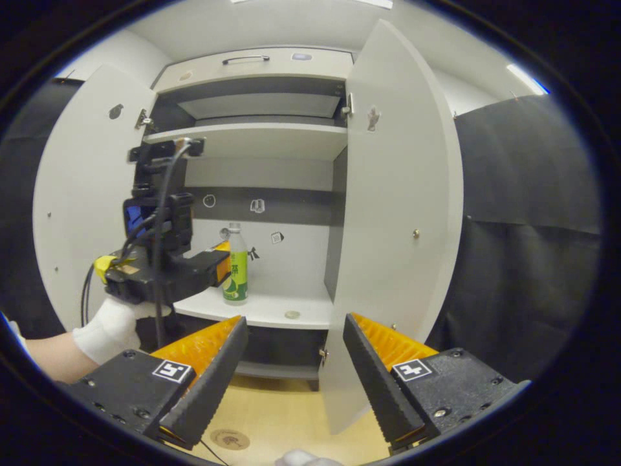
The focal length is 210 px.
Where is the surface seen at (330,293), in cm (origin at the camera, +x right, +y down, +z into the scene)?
(5.7, 18.8, 54.7)

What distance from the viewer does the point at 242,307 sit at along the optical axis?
43.9cm

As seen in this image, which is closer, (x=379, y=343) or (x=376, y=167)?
(x=379, y=343)

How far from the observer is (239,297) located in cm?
45.0

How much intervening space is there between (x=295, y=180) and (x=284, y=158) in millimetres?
87

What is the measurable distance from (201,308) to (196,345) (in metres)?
0.384

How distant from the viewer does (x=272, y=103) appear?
1.627 feet

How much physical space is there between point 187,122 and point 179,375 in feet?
2.423

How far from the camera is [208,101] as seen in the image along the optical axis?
43.2cm

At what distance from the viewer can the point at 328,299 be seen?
0.536 m

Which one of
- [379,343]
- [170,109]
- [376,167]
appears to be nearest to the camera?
[379,343]

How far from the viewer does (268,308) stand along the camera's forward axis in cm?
45.5

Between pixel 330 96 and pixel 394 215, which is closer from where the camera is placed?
pixel 394 215

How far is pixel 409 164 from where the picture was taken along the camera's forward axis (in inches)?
6.48

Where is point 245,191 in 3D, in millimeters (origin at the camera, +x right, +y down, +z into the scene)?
(-198, -145, 605)

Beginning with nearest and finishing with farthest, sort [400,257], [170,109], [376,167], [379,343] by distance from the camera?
[379,343], [400,257], [376,167], [170,109]

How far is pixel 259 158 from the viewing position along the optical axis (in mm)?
590

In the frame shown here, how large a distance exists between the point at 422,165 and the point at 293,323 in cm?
39.5

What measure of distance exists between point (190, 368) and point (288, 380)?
605mm

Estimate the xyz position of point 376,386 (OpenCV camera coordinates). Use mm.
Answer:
(34, 81, 68)

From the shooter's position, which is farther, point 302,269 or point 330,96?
point 302,269

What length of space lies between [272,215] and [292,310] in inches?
12.73

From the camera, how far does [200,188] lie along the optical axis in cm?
59.1
